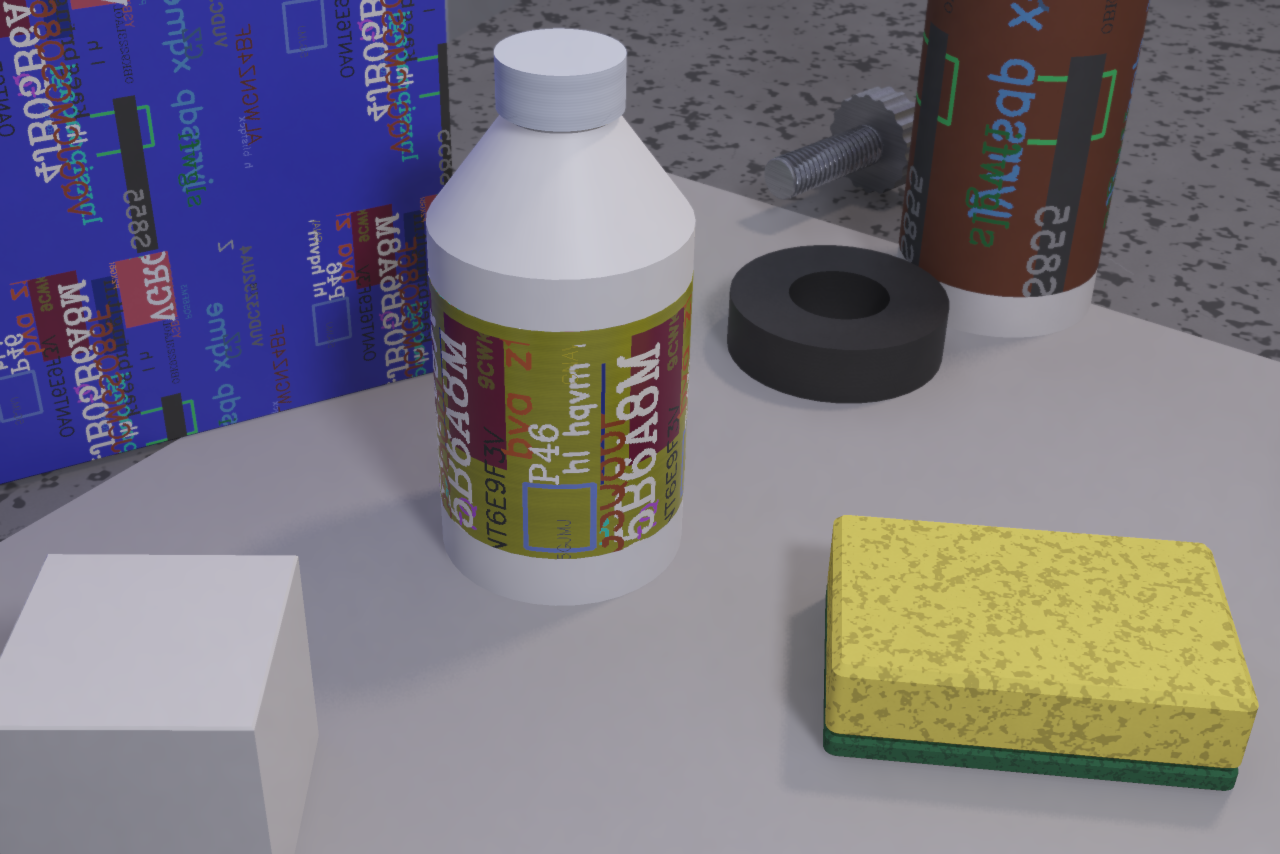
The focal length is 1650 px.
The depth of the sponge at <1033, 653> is 367 mm.
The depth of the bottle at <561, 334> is 376 mm.
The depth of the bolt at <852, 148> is 608 mm.
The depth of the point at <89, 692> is 312 mm.
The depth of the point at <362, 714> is 384 mm.
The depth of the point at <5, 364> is 441 mm.
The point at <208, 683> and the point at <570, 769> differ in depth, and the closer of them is the point at <208, 683>.
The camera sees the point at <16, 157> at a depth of 415 mm.
